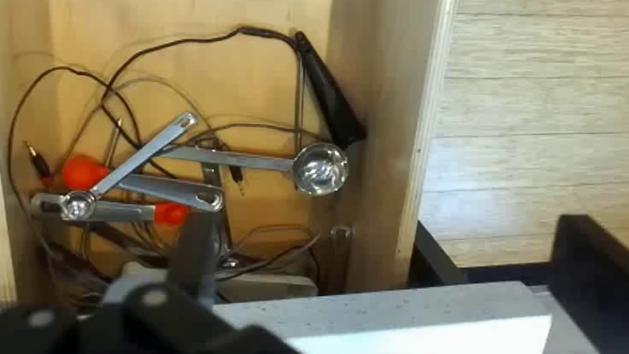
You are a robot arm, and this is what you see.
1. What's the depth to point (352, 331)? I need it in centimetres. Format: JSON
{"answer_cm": 36}
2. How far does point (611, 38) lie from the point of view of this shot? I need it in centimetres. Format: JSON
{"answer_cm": 142}
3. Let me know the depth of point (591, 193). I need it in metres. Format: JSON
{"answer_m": 1.61}
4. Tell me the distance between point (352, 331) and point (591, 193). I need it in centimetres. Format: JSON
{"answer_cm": 142}
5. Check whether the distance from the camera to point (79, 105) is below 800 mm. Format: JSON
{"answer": true}
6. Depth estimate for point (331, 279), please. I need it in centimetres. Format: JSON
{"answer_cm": 52}
